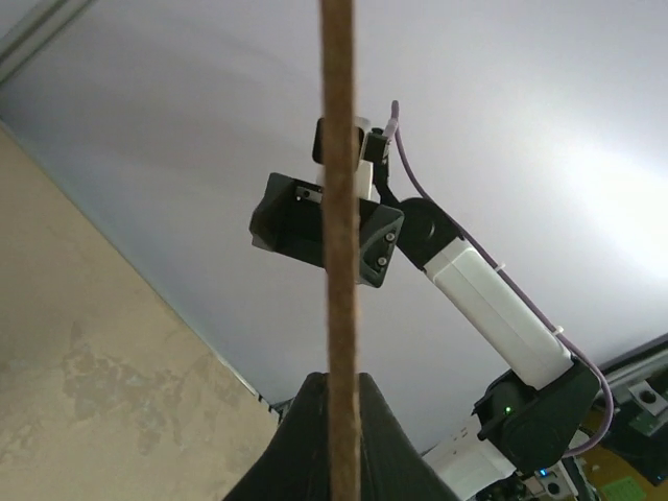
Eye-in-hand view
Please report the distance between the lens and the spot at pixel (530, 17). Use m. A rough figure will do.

~0.54 m

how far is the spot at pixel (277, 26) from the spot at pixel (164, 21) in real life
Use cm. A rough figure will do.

~16 cm

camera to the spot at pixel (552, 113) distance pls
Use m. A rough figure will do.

~0.59 m

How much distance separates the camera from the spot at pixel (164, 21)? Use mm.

~564 mm

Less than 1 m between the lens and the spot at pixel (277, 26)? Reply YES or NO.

YES

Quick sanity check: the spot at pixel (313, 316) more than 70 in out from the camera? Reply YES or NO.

NO

